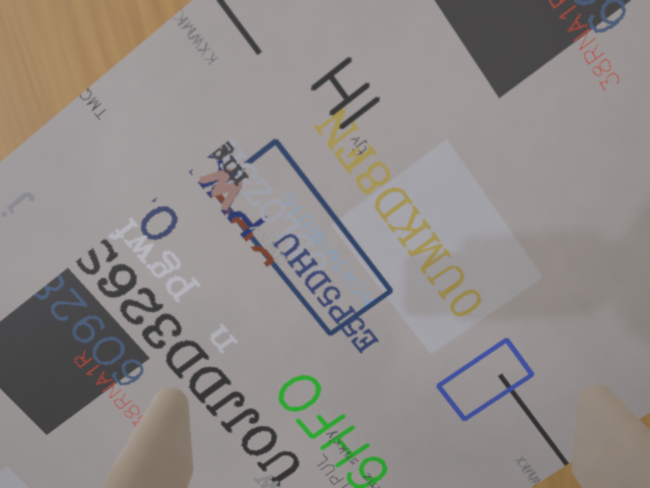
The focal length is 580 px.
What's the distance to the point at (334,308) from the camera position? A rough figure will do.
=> approximately 202 mm
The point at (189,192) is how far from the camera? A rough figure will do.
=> approximately 192 mm
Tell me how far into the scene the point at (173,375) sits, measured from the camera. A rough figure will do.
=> approximately 207 mm
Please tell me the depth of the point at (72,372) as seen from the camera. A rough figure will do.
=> approximately 207 mm
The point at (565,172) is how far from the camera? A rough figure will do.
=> approximately 192 mm
